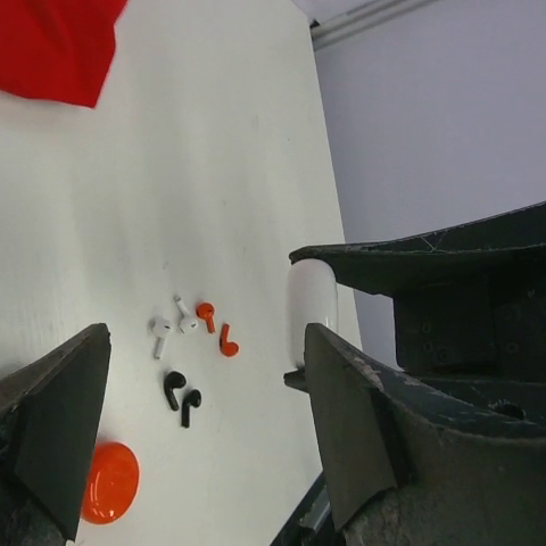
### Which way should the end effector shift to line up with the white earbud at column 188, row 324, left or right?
left

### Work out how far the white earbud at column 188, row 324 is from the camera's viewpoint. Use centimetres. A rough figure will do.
38

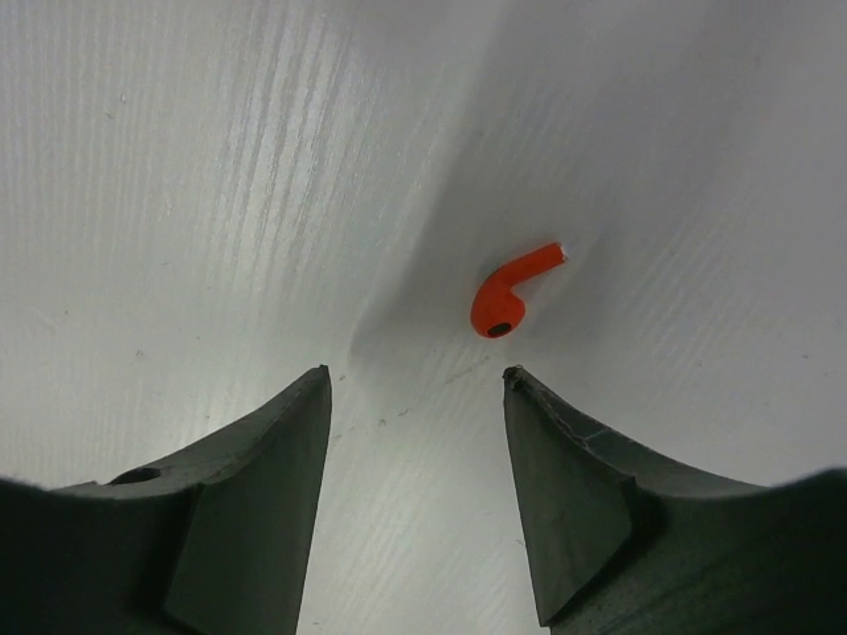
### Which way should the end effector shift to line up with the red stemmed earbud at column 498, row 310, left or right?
right

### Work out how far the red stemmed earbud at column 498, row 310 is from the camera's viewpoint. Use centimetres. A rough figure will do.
14

